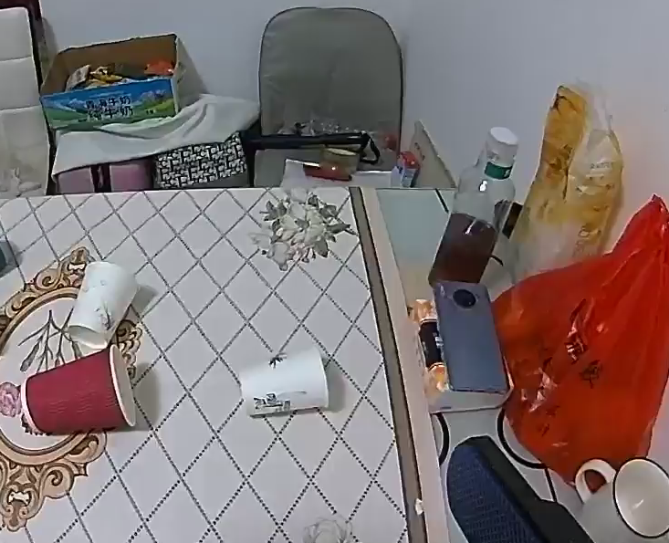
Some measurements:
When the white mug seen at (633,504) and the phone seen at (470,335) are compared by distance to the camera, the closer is the white mug.
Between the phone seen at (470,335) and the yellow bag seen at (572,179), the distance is 8.7 in.
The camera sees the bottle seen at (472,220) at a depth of 27.8 in.
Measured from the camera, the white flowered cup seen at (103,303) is 24.1 in away.
